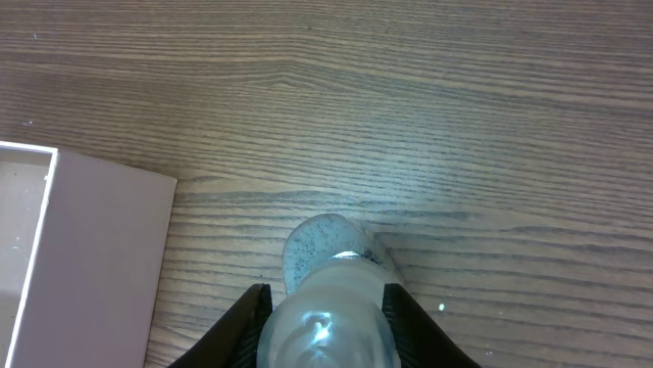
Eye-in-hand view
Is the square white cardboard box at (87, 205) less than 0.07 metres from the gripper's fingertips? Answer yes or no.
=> no
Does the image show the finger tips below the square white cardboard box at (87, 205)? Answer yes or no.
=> yes
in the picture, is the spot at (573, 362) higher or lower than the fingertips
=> lower
